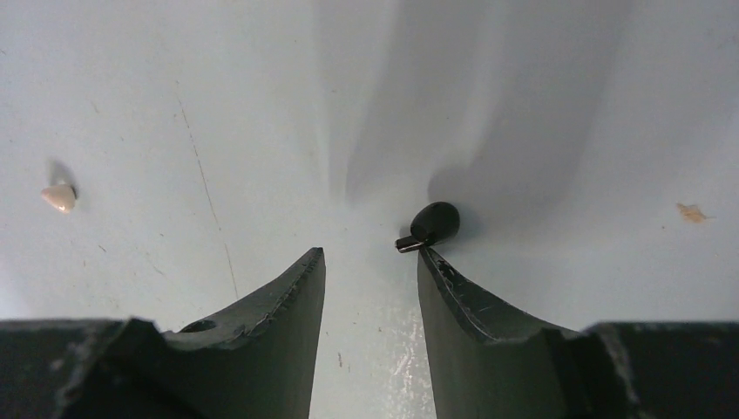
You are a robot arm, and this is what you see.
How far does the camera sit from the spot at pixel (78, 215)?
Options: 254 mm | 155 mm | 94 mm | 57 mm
254 mm
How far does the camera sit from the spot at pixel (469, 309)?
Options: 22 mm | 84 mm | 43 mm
84 mm
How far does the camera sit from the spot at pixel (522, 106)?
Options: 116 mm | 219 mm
116 mm
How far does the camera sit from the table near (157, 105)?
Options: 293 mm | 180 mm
180 mm
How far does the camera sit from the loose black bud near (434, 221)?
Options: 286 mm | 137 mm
137 mm
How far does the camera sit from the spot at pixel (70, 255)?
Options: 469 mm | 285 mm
285 mm
